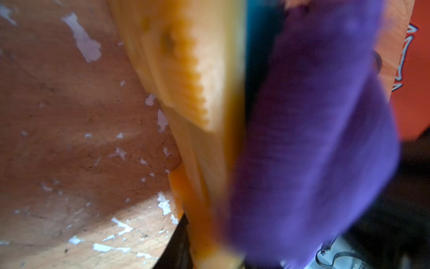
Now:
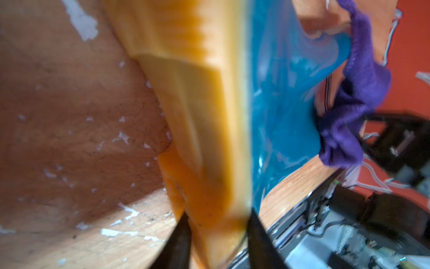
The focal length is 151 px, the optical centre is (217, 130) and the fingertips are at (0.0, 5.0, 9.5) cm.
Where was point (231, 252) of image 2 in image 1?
out of view
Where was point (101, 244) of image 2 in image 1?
[92, 259]
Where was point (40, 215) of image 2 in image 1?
[34, 227]
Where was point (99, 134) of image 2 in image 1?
[97, 149]
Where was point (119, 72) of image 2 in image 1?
[119, 91]
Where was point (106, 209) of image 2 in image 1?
[99, 224]
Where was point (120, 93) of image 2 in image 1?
[119, 111]
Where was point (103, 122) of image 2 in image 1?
[101, 138]
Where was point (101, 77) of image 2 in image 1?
[101, 96]
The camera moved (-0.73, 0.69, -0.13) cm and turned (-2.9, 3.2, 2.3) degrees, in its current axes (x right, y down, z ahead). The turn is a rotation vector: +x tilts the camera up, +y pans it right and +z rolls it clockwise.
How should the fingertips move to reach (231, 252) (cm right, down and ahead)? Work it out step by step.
Match in image 1: out of view, so can't triangulate
Estimated depth: about 8.4 cm
Right of the camera: about 0.8 cm
Down from the camera: about 6.4 cm
From the fingertips = (right, down, depth) - fingertips = (0.8, 6.4, 8.4) - (0.0, 5.0, 9.5) = (0.8, 1.4, -1.1) cm
Between the fingers? yes
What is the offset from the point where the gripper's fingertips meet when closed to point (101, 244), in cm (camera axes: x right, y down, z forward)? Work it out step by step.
Match in image 1: (92, 259)
Lens distortion: small
Corrected for the turn = (92, 259) rotated by (2.9, -3.2, -2.3) degrees = (88, 257)
Disparity in x = 88 - 101 = -13 px
Pixels from centre = 88 - 217 = -129 px
Depth = (focal length * move right - pixels from centre * move ahead) / disparity = (151 * (-0.73) - (-129) * (-0.13)) / (-13) = (-110.23 - 16.77) / (-13) = -127 / (-13) = 9.8 cm
Right of the camera: about -7.5 cm
Down from the camera: about 6.9 cm
From the fingertips = (right, down, depth) - fingertips = (-7.5, 6.9, 9.8) - (0.0, 5.0, 9.5) = (-7.5, 1.9, 0.3) cm
Between the fingers? no
